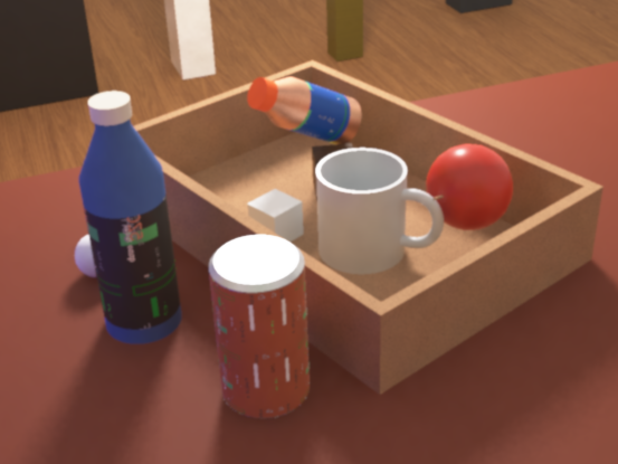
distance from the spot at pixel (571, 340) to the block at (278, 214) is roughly 27cm
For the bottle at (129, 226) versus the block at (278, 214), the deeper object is the block.
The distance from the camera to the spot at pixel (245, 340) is 65cm.
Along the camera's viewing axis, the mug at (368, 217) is 80cm out.
